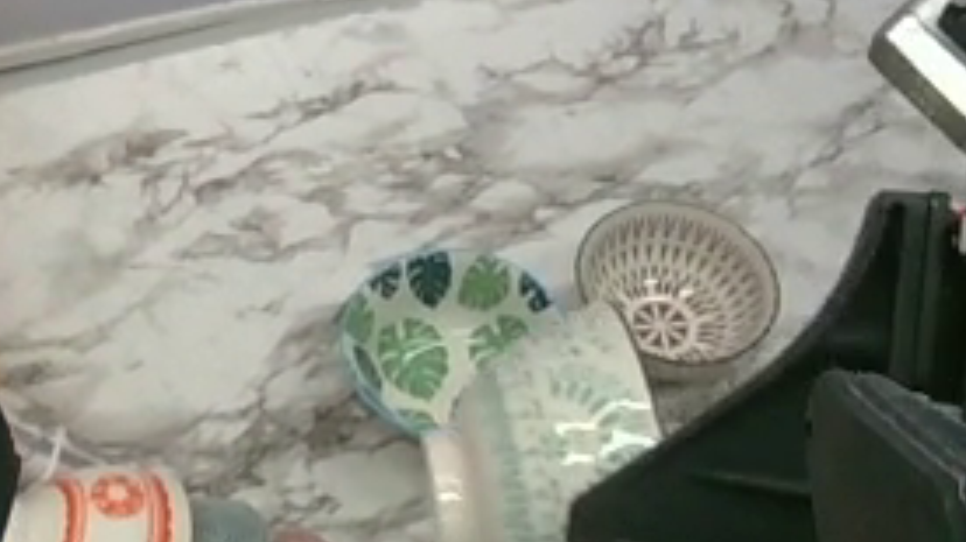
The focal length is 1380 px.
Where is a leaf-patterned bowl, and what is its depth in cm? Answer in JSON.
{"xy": [435, 316], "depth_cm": 77.5}
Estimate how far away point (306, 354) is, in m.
0.774
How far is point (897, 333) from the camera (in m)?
0.324
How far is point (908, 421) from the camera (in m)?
0.124
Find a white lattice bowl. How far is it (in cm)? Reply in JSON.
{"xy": [691, 284], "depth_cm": 80.9}
